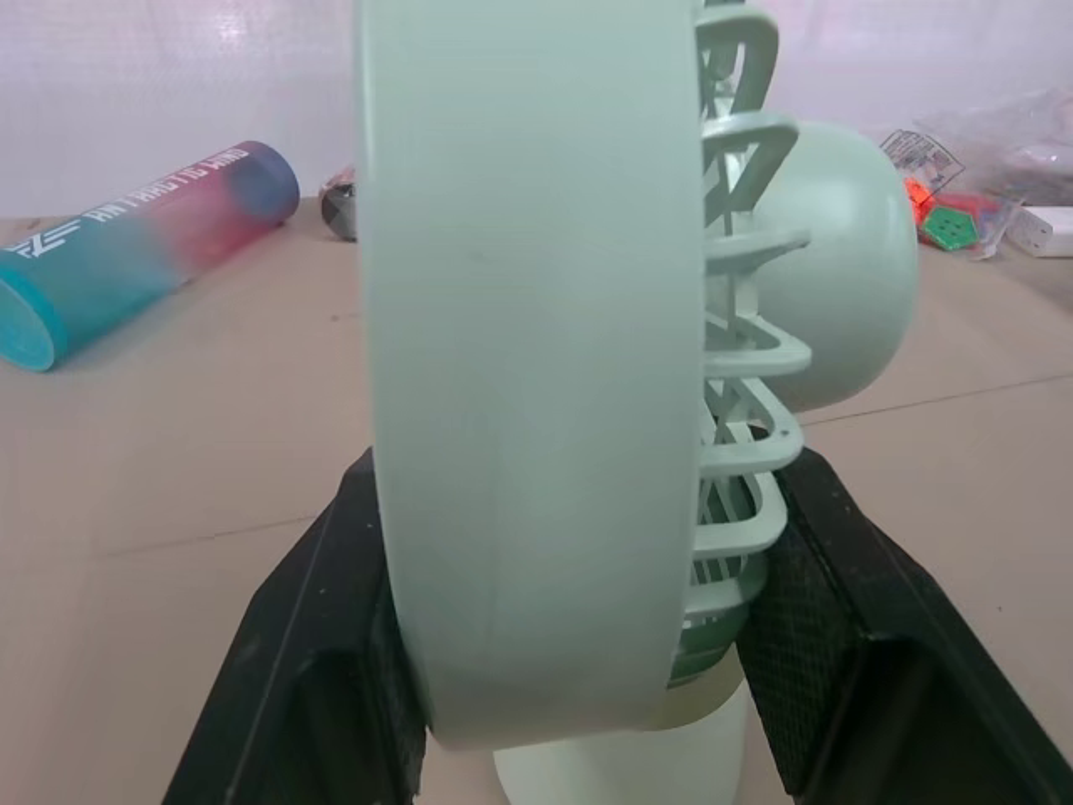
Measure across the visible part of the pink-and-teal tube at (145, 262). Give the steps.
True span ≈ 6.3 cm
Edge pixels: (109, 203), (165, 294)
Span in pixels = √((165 − 109)² + (294 − 203)²) = 107 px
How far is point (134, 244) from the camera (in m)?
0.38
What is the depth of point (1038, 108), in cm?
56.6
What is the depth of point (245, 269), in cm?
47.4
